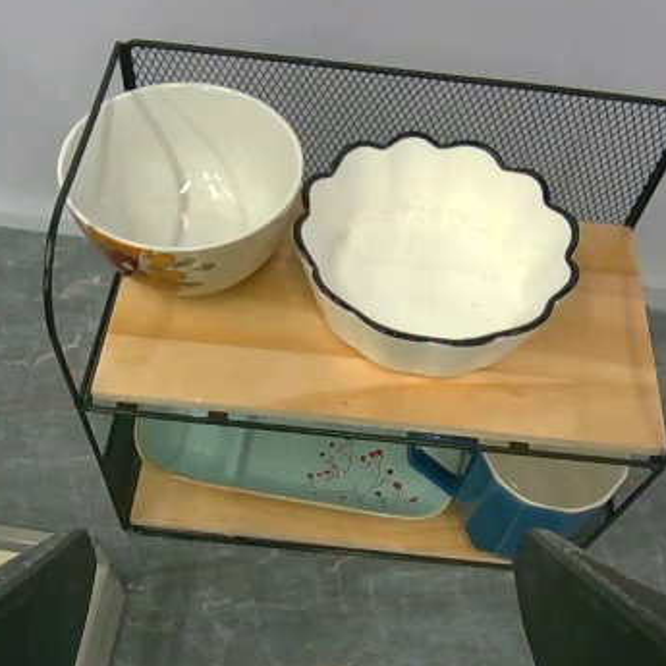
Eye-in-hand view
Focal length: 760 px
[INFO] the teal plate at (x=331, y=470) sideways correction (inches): right 0.6
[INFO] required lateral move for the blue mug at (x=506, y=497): right
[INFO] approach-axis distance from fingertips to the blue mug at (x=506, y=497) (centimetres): 15.8
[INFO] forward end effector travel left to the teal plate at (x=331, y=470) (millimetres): 238
